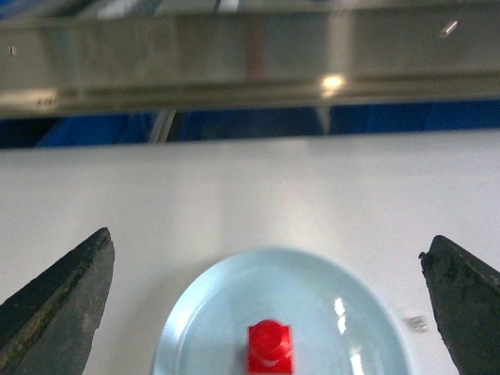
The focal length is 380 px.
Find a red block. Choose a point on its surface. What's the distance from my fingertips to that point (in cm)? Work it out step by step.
Where the fingertips would meet: at (270, 241), depth ≈ 10.1 cm
Red block: at (270, 346), depth ≈ 25.2 cm
Ahead = object depth - fingertip depth = 25.2 - 10.1 = 15.1 cm
Right of the fingertips ≈ 1.3 cm
Down from the fingertips ≈ 10.5 cm
Straight-line distance = √(ahead² + right² + down²) = √(15.1² + 1.3² + 10.5²) = 18.4 cm
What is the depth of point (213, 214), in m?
0.406
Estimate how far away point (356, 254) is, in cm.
36.1
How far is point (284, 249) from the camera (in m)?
0.350
